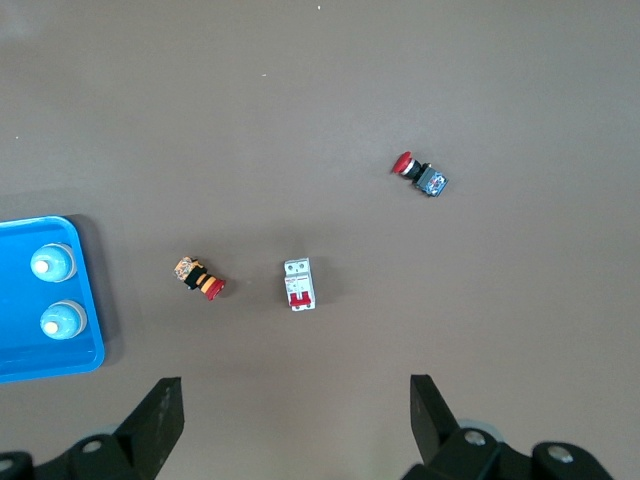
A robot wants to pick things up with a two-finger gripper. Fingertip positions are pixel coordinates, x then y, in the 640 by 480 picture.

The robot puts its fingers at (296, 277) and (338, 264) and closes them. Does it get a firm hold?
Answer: No

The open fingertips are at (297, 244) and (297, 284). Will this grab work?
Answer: No

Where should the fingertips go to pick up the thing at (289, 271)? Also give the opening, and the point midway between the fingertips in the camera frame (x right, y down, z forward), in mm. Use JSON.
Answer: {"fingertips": [[282, 286], [319, 280]], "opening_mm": 58, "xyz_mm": [-34, 65, 600]}

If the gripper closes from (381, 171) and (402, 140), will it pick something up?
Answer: No

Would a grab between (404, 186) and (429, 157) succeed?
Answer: Yes

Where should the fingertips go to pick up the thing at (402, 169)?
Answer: [[408, 189], [429, 159]]

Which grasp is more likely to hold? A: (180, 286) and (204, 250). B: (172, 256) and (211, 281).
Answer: A

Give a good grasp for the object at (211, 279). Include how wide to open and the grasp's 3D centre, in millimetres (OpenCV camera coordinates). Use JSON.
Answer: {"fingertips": [[186, 292], [212, 256]], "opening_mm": 76, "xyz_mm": [-201, 54, 632]}

